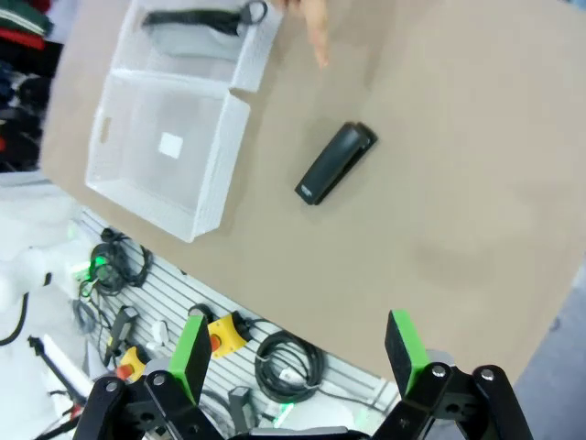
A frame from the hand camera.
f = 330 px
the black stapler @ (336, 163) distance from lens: 0.381 m
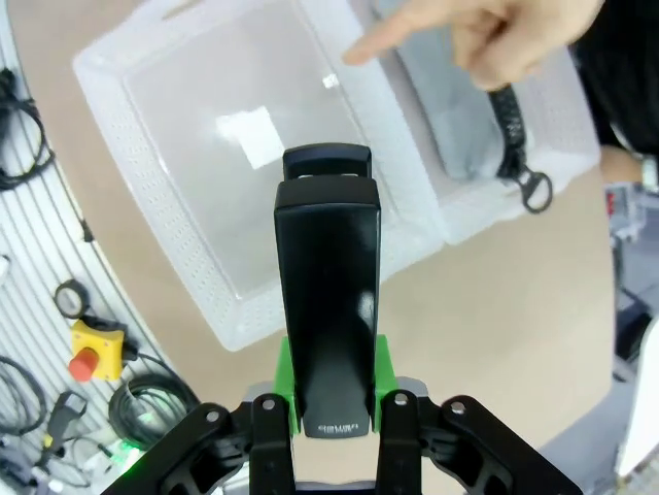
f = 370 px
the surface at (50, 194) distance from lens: 0.436 m
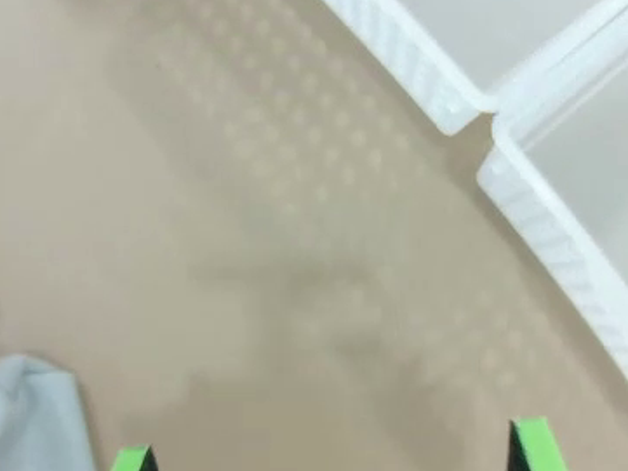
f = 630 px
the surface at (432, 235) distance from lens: 0.288 m
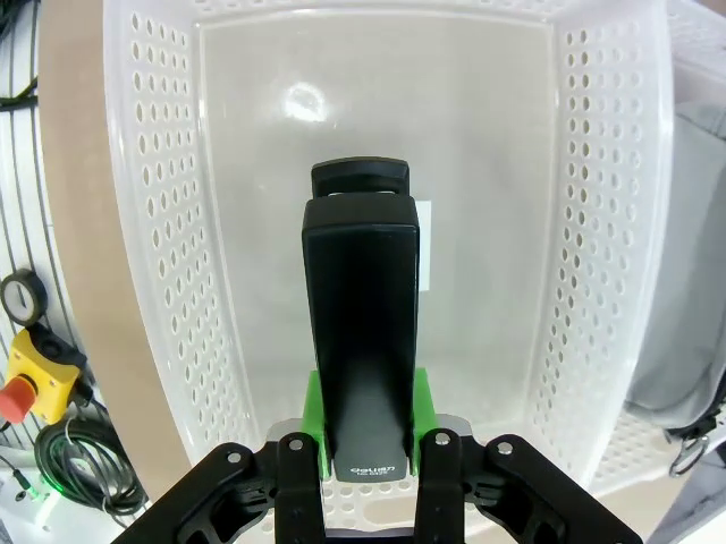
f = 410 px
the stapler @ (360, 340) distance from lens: 0.106 m
